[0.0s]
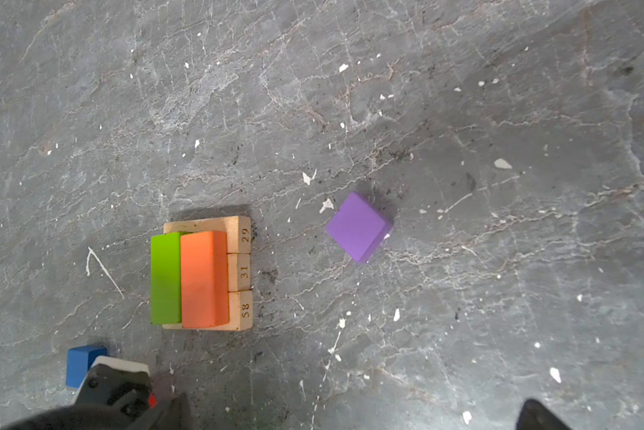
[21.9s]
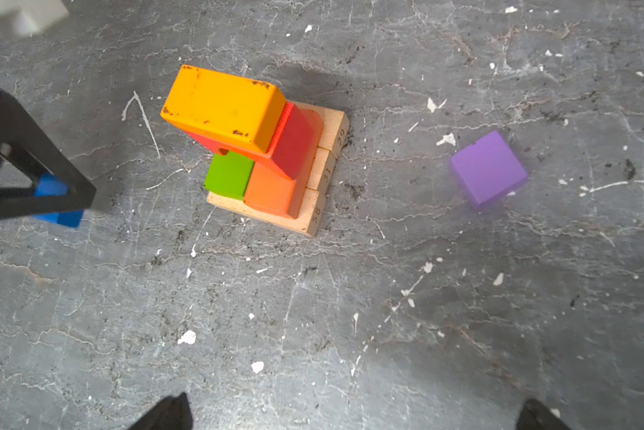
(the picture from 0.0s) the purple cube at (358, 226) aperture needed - 1.3 inches.
